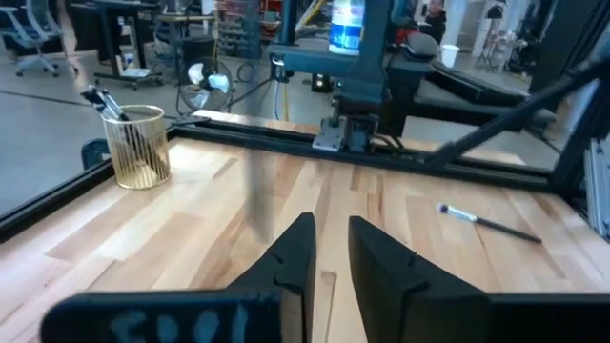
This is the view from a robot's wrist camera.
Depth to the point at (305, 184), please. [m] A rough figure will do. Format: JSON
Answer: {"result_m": 0.49}
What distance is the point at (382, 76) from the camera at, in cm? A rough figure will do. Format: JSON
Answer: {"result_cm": 50}
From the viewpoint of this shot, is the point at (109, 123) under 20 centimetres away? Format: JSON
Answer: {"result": false}
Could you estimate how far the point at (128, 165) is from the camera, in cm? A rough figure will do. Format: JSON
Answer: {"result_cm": 43}
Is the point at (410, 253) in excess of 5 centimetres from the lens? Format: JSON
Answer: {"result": true}
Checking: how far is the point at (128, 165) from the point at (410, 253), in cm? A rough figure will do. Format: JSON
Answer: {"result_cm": 45}
